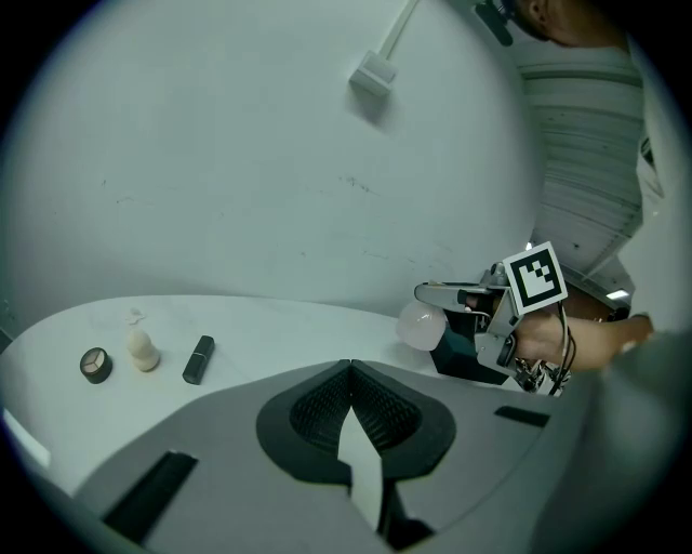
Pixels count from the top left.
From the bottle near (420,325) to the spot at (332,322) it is 0.227 m.
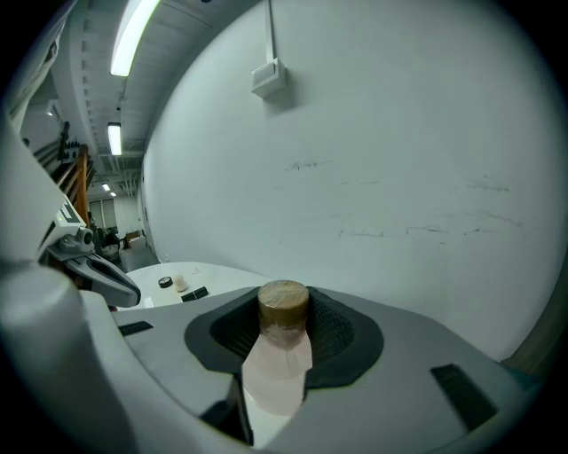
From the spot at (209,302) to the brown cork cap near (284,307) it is 0.339 m.
